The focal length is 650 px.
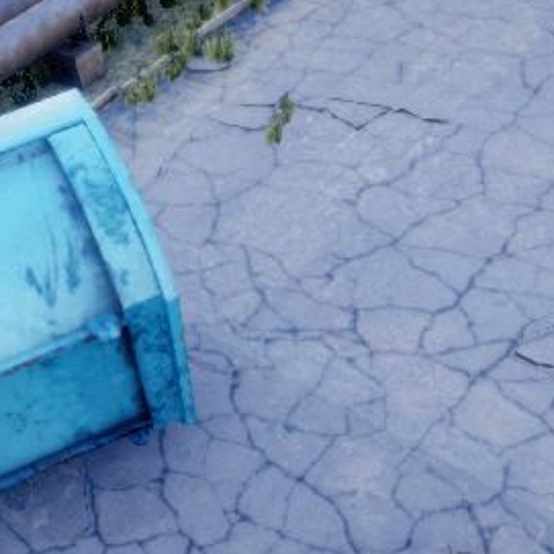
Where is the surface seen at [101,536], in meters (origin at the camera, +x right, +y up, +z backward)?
(-1.49, -2.22, -5.18)

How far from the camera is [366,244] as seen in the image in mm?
7810

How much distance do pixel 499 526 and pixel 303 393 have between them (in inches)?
78.1

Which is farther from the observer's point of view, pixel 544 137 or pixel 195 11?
pixel 195 11

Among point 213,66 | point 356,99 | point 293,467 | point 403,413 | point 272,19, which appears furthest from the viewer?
point 272,19

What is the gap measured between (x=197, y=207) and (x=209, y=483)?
3915mm

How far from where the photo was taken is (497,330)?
6838 millimetres

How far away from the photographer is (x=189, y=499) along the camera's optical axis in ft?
17.9

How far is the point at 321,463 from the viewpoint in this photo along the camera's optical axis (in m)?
5.74

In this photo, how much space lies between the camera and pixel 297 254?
774 centimetres

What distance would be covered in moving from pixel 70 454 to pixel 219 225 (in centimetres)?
385

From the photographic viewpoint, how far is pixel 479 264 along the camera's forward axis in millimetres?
7506

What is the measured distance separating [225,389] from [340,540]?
185 cm

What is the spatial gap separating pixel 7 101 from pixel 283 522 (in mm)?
8492

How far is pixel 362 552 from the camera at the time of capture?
513cm

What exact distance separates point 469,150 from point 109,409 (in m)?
5.83

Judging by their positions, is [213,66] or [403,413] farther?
[213,66]

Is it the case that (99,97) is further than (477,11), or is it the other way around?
(477,11)

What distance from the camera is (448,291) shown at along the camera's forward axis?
7240 mm

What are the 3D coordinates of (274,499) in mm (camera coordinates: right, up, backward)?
(-10, -1908, -5467)

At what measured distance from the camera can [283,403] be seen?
245 inches

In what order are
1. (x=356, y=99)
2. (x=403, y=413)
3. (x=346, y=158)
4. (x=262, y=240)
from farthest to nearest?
(x=356, y=99) > (x=346, y=158) > (x=262, y=240) > (x=403, y=413)

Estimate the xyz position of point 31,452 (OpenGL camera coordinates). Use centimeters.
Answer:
(-196, -139, -485)
